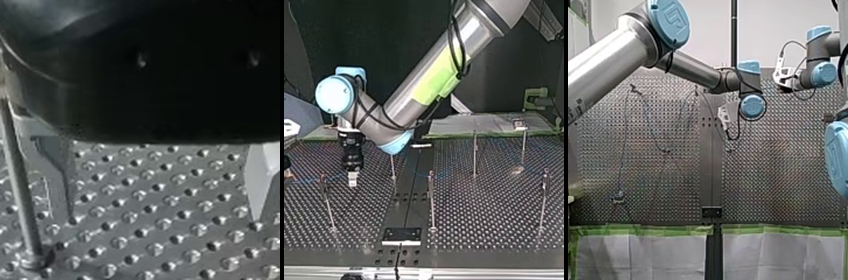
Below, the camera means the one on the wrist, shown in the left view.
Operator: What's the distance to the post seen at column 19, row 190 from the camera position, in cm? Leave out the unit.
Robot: 23.6
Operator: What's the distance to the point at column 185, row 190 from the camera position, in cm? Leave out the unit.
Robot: 31.0
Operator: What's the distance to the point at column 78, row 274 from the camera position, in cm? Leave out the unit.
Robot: 25.9
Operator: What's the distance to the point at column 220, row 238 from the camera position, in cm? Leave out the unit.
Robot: 27.7
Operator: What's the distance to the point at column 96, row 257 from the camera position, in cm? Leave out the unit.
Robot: 26.8
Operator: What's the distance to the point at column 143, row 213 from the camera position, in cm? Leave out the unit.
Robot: 29.4
